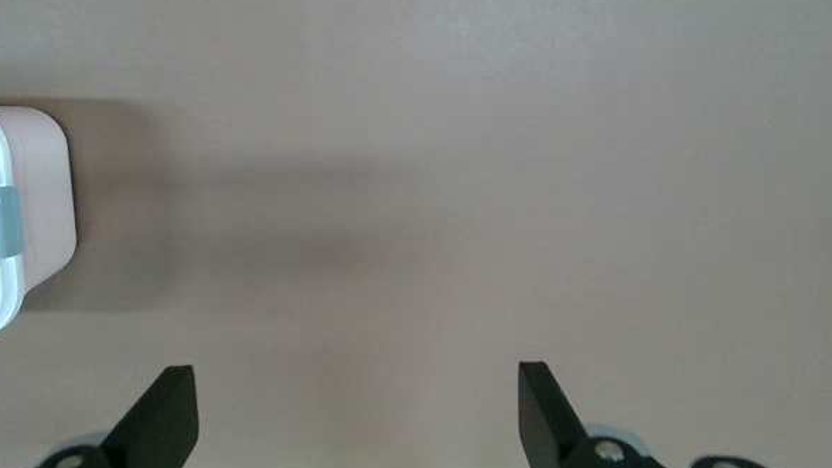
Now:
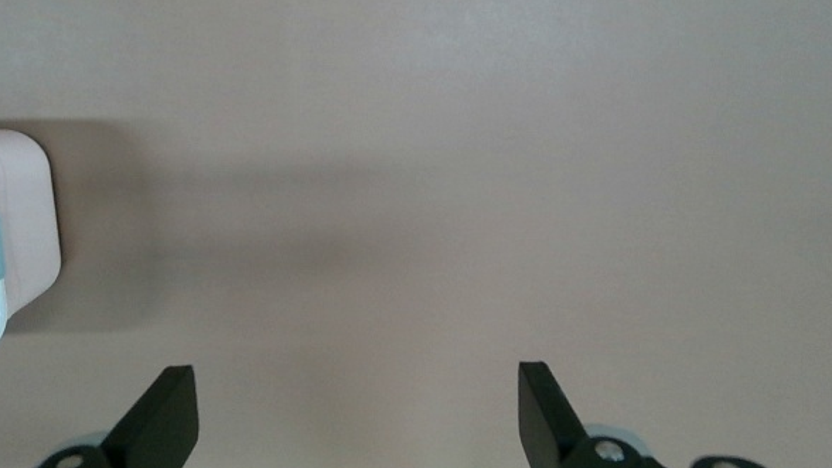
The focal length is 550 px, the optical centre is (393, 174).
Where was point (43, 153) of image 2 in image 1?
[61, 131]
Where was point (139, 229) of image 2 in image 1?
[154, 210]
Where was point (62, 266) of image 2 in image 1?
[78, 245]
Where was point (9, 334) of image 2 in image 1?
[24, 311]
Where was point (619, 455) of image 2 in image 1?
on the gripper
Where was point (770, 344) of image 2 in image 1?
[787, 341]
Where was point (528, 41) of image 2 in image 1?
[550, 29]
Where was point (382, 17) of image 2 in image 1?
[404, 2]
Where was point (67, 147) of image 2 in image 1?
[85, 126]
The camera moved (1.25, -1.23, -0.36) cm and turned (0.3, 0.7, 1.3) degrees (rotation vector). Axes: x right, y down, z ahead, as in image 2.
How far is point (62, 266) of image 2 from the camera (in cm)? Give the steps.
In image 1: (78, 245)
Lens distortion: small
With the camera's turn undone = (78, 245) rotated by (-0.3, -0.7, -1.3) degrees = (71, 256)
Disparity in y = 256 - 266 = -10 px
Pixels from centre = 256 - 174 = 82 px
Depth = (focal length * move down - pixels from centre * move ahead) / disparity = (550 * (-1.23) - 82 * (-0.36)) / (-10) = (-676.5 - (-29.52)) / (-10) = -646.98 / (-10) = 64.7 cm
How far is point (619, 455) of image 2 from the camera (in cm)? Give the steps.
In image 1: it moves with the camera, so can't triangulate
Depth by eye ~ 10.1 cm
